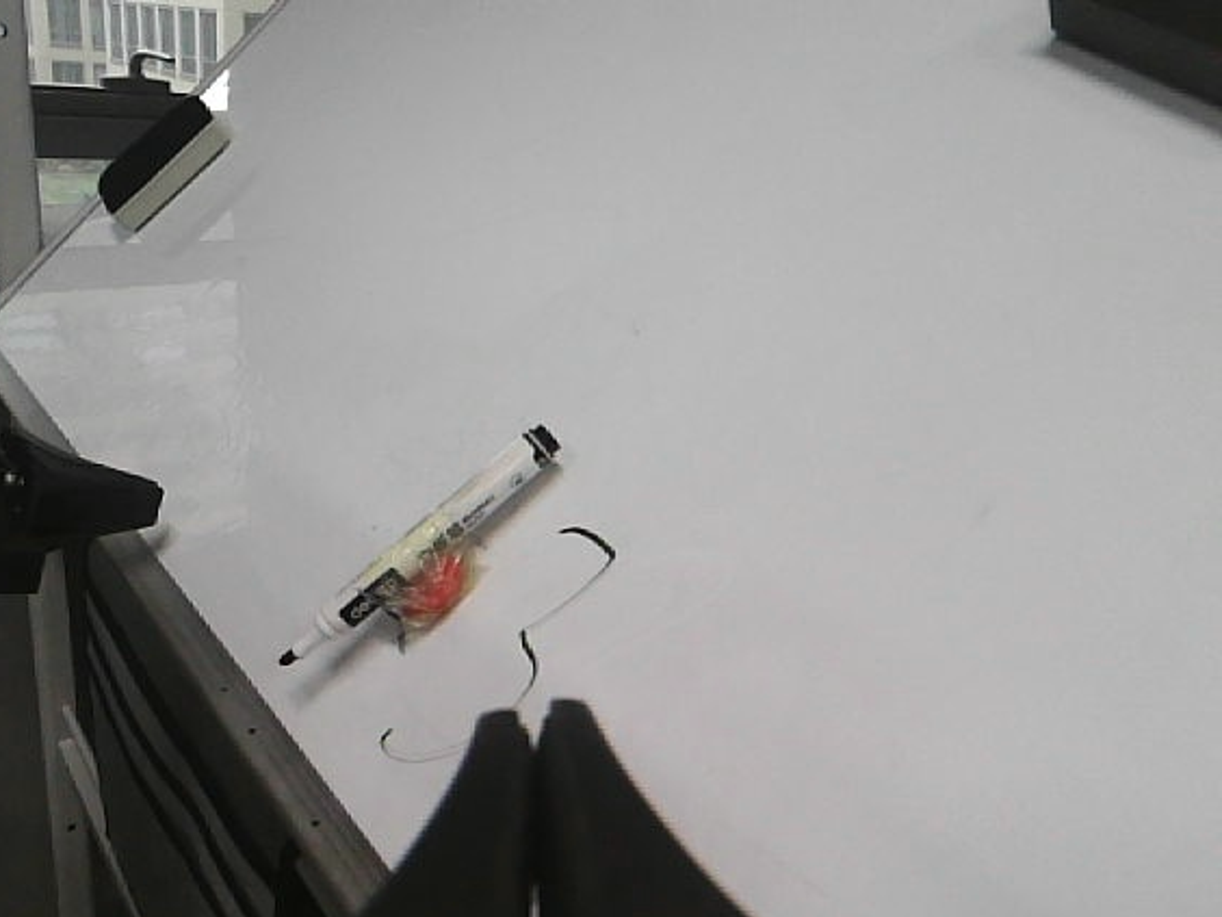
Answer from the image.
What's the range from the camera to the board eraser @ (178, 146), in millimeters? approximately 811 millimeters
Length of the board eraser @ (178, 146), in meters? approximately 0.110 meters
